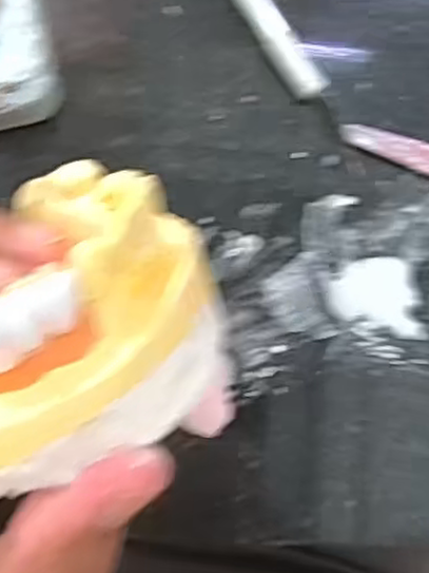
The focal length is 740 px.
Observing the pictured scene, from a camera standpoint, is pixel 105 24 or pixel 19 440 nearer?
pixel 19 440

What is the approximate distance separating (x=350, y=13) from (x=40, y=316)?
147 millimetres

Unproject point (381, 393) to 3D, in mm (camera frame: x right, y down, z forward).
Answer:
(47, 29, 219)

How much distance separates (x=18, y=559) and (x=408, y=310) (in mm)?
131

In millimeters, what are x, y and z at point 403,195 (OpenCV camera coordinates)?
(55, -27, 220)

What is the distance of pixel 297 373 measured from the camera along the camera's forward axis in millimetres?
216

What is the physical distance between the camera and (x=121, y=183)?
0.130 meters

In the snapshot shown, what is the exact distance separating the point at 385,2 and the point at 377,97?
0.096 feet

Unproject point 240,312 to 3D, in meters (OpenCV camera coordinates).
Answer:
(0.007, 0.007, 0.213)

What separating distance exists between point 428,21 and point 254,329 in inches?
4.15

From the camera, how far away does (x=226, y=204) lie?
214 mm

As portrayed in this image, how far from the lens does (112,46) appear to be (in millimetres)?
209

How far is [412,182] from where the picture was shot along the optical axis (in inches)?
8.66

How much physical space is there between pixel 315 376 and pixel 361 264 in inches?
1.35

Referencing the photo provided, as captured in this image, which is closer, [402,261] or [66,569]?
[66,569]

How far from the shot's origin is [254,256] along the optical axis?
0.703 ft

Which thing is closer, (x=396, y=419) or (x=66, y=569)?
(x=66, y=569)

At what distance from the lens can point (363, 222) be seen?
21.8 centimetres

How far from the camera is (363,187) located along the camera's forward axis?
21.8 centimetres

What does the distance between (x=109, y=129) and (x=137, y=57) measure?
0.023 metres

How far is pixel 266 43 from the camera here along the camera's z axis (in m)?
0.209
